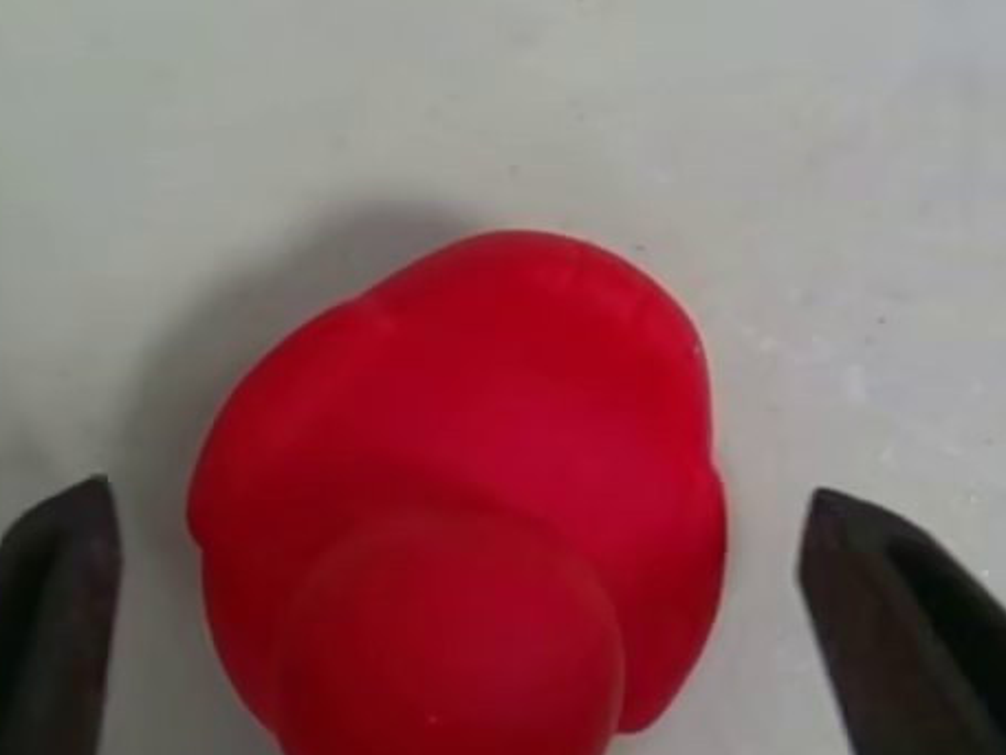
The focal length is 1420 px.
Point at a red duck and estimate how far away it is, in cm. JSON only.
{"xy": [465, 551], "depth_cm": 10.2}
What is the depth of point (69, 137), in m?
0.130
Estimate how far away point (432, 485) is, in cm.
11.3
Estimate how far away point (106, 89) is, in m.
0.130
